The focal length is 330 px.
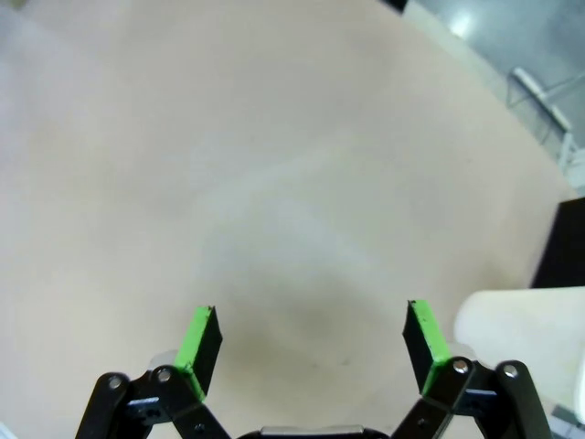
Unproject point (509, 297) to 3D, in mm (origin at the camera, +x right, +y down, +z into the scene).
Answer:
(169, 54, 218)

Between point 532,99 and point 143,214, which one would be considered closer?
point 143,214

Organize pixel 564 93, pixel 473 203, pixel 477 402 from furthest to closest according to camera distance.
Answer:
pixel 564 93 → pixel 473 203 → pixel 477 402

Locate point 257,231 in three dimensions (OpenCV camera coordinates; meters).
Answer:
(-0.028, 0.003, 0.256)

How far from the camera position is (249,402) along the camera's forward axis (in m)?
0.25

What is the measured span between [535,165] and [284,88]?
0.921ft

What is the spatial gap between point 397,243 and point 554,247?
0.19 meters

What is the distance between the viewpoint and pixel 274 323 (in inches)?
9.96

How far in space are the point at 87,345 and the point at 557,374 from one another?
1.139 ft

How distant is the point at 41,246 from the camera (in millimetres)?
234

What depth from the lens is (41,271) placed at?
0.762 ft

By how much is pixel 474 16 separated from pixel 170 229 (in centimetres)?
193.7

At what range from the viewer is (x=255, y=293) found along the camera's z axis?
253mm

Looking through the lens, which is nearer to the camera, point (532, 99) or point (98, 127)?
point (98, 127)

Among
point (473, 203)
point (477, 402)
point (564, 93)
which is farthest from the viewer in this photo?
point (564, 93)

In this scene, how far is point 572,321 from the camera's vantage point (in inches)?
5.43

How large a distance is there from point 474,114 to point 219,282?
289 millimetres

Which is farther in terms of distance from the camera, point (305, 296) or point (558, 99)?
point (558, 99)

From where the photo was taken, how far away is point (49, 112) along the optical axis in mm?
241

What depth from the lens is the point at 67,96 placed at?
244 millimetres

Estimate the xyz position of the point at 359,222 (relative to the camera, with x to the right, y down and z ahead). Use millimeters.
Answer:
(54, -4, 266)

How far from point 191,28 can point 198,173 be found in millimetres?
144

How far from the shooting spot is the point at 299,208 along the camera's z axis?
0.26 metres
